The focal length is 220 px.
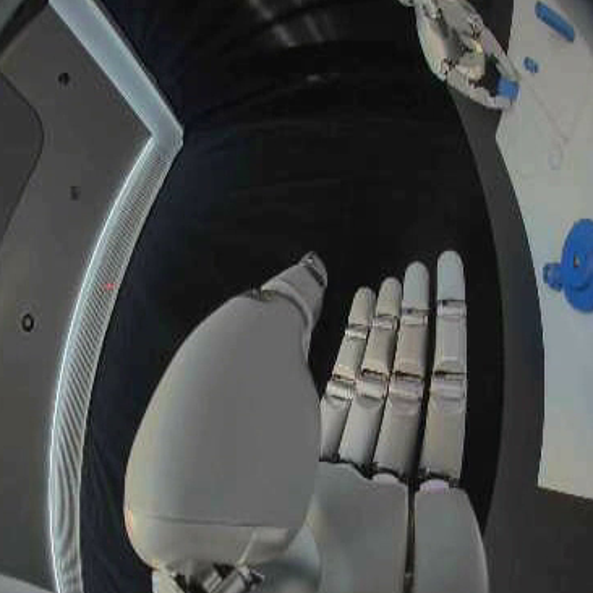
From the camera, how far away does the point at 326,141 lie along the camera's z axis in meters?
0.899

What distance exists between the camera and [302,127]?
99.5 centimetres

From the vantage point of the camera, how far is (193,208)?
1102 mm

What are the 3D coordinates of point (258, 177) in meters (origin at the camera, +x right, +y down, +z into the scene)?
(-0.175, -0.451, 0.978)

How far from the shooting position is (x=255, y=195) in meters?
0.942

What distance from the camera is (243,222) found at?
2.986ft

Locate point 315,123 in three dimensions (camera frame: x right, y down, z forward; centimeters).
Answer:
(9.2, -68.1, 96.9)

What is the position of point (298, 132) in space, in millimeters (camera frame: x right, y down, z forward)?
(14, -653, 990)

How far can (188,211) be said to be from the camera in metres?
1.099

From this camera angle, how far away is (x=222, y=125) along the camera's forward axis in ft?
4.403

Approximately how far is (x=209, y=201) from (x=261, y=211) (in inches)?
14.66

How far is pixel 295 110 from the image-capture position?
1.065 meters

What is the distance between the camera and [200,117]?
1454 mm
